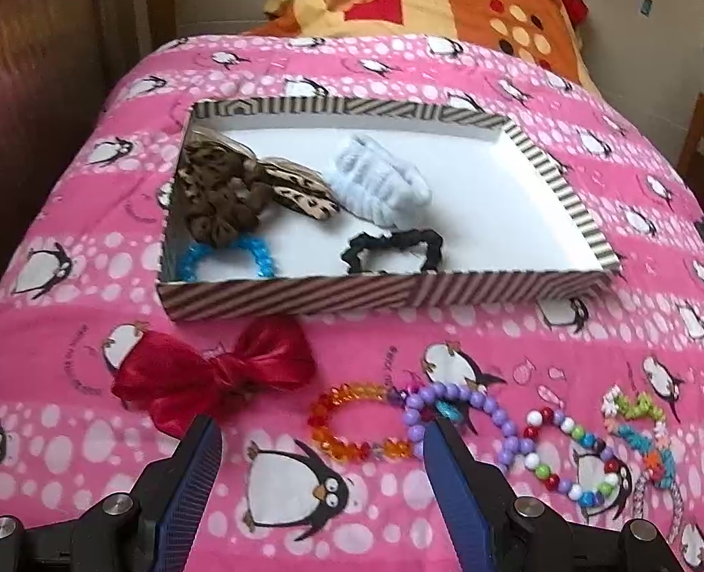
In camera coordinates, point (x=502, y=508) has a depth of 7.4 cm.
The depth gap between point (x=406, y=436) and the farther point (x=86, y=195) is 7.6 cm.
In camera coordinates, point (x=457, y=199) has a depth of 35.1 cm.
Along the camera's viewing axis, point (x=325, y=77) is 46.2 cm out.
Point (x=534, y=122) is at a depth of 48.0 cm.
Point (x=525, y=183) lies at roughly 39.2 cm from the camera.
